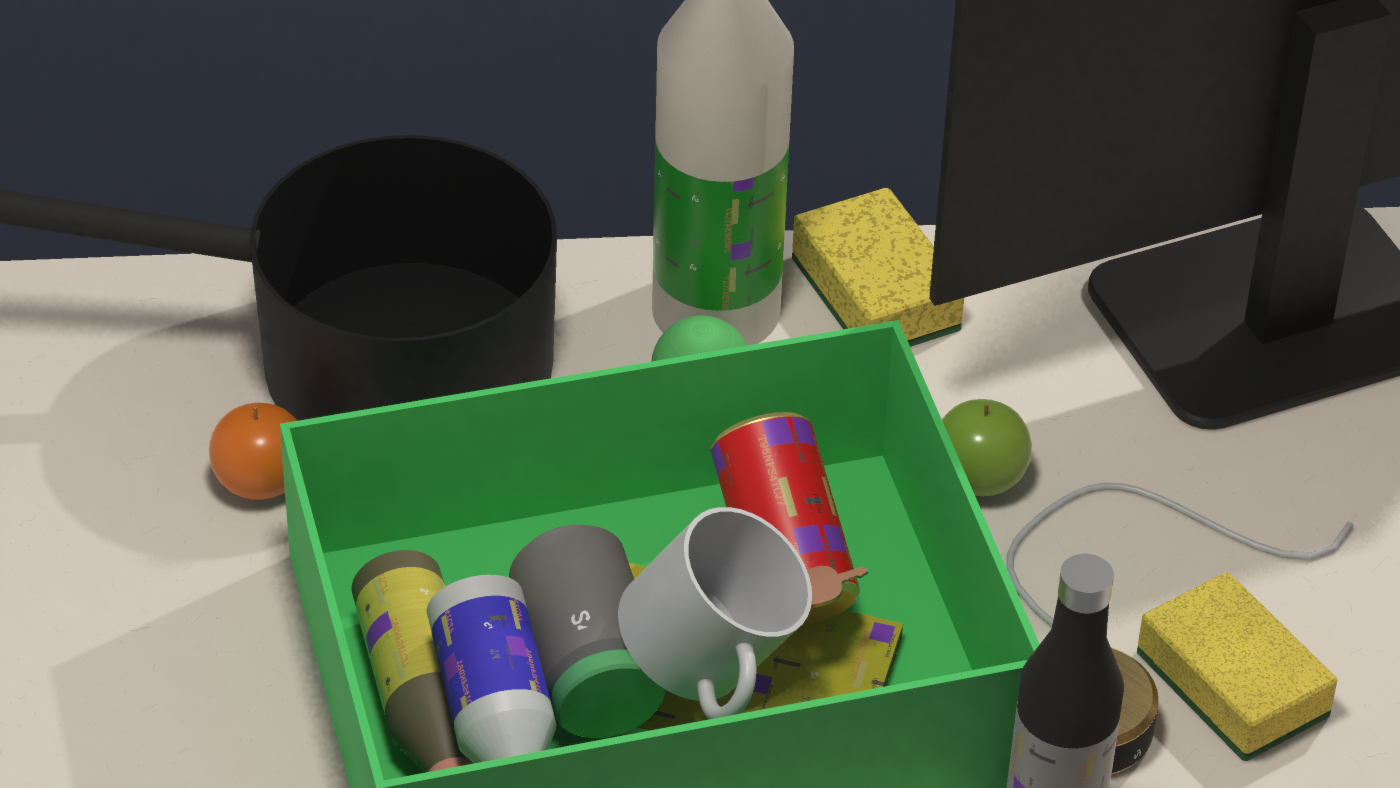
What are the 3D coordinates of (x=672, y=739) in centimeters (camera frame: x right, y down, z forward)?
(-1.6, 19.9, 222.4)

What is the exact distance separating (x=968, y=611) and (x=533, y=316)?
348 mm

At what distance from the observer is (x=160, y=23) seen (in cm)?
287.7

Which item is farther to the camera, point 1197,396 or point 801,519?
point 1197,396

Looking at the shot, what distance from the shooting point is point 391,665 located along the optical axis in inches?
92.22

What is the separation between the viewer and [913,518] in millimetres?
2497

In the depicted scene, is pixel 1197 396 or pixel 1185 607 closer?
pixel 1185 607

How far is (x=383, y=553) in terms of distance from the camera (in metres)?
2.475

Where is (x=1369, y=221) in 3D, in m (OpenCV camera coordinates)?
(0.470, -0.121, 2.714)

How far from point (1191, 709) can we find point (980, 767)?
0.533ft

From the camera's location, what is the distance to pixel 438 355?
2468 millimetres

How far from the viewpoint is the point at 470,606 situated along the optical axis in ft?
7.536

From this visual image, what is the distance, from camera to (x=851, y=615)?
2.428m

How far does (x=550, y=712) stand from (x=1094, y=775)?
32.0 cm

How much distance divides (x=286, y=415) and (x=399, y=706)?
25.8 cm

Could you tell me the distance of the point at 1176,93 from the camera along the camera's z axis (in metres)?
2.458

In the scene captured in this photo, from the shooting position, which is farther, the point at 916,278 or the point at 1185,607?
the point at 916,278
